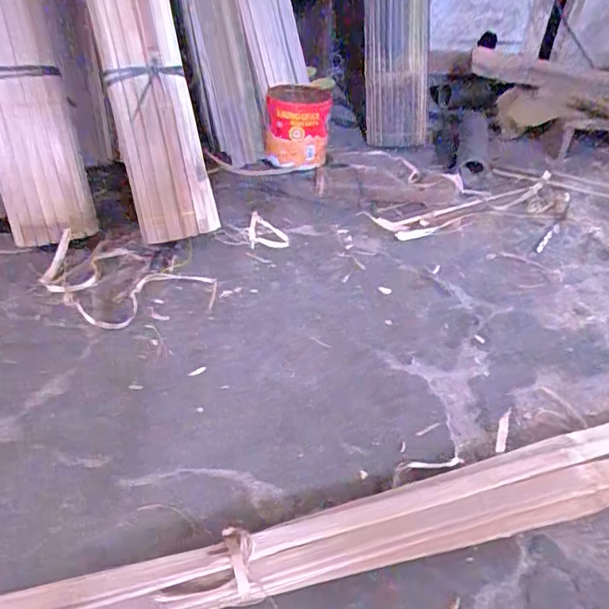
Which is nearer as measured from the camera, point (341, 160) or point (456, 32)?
point (341, 160)

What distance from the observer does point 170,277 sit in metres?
0.871

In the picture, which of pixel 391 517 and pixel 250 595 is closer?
pixel 250 595

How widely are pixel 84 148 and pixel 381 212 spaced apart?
0.582 m

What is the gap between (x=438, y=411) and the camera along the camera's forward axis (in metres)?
0.699

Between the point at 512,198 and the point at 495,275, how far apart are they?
263 millimetres

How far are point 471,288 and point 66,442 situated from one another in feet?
2.161

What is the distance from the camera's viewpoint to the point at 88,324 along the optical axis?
0.778m

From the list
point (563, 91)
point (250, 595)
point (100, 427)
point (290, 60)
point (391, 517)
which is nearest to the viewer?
point (250, 595)

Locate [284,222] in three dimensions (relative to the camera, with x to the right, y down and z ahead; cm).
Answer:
(-4.0, -16.1, 106.2)

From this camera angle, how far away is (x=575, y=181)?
122.0 centimetres

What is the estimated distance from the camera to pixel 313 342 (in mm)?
808

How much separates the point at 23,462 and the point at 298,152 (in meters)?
0.785

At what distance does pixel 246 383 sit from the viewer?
2.387 feet

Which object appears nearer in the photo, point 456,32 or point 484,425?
point 484,425

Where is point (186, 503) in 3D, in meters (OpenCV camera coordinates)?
(-0.128, 0.215, 0.584)

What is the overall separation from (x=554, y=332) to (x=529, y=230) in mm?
295

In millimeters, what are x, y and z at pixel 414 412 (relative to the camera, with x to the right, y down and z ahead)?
(144, 141, 702)

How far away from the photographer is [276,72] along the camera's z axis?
113.5cm

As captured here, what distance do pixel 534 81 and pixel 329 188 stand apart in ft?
2.167

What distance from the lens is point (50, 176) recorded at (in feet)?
3.670

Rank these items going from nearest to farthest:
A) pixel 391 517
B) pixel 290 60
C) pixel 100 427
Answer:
pixel 391 517 → pixel 100 427 → pixel 290 60

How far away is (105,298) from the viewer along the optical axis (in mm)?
824
